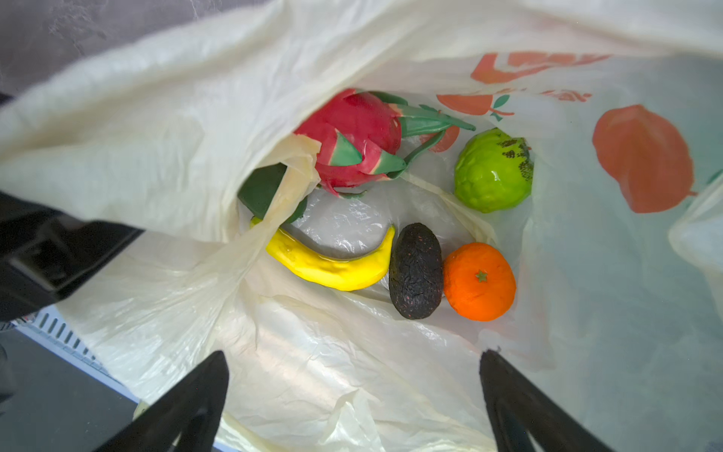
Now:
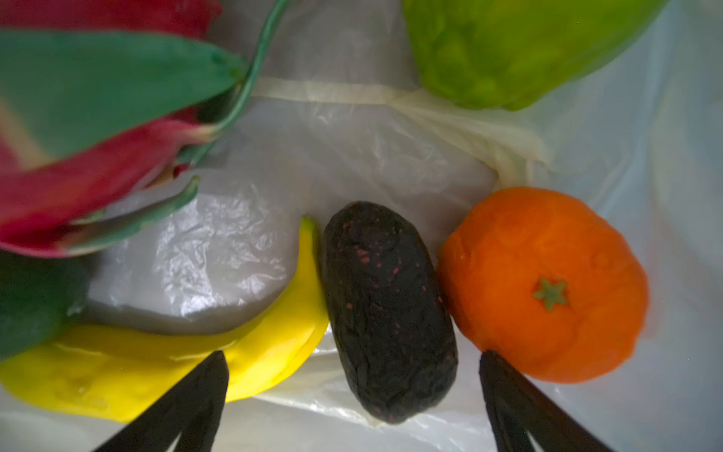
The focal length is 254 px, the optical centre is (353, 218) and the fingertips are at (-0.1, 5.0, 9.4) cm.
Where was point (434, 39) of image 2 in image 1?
[462, 182]
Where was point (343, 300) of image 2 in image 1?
[406, 253]
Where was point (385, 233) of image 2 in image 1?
[428, 235]
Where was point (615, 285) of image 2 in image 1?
[503, 278]
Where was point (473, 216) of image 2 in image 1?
[460, 248]
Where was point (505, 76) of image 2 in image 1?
[480, 199]
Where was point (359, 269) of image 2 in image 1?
[417, 242]
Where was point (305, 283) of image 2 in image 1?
[384, 250]
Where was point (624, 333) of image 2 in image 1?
[503, 297]
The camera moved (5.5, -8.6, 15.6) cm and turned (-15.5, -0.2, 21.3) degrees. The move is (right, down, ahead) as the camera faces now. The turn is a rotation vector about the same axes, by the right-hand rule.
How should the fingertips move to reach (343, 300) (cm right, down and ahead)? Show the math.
Match in image 1: (406, 253)
Lens distortion: small
Without the rotation = (406, 253) rotated by (15.5, 0.2, -21.3) degrees = (404, 163)
Shift in y = 163 - 300 = -137 px
Pixels from centre = 163 - 218 = -55 px
Depth = (focal length · move down - pixels from centre · move ahead) / shift = (254 · (-8.6) - (-55) · 15.6) / (-137) = (-2184.4 - (-858)) / (-137) = -1326.4 / (-137) = 9.7 cm
Right of the camera ≈ -0.4 cm
Down from the camera ≈ 2.9 cm
Offset = (right, down, depth) - fingertips = (-0.4, 2.9, 9.7) - (-0.1, 5.0, 9.4) = (-0.3, -2.1, 0.3) cm
Would closing now pinch that exact spot? maybe
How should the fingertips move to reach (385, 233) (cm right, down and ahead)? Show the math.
Match in image 1: (428, 235)
Lens distortion: small
Without the rotation = (428, 235) rotated by (15.5, 0.2, -21.3) degrees = (420, 137)
Shift in y = 137 - 233 = -96 px
Pixels from centre = 137 - 218 = -81 px
Depth = (focal length · move down - pixels from centre · move ahead) / shift = (254 · (-8.6) - (-81) · 15.6) / (-96) = (-2184.4 - (-1263.6)) / (-96) = -920.8 / (-96) = 9.6 cm
Right of the camera = (x - centre x) · depth / focal length = (385 - 353) · 9.6 / 254 = 1.2 cm
Down from the camera = (y - centre y) · depth / focal length = (233 - 218) · 9.6 / 254 = 0.6 cm
Offset = (right, down, depth) - fingertips = (1.2, 0.6, 9.6) - (-0.1, 5.0, 9.4) = (1.3, -4.4, 0.2) cm
Would closing now pinch that exact spot? no
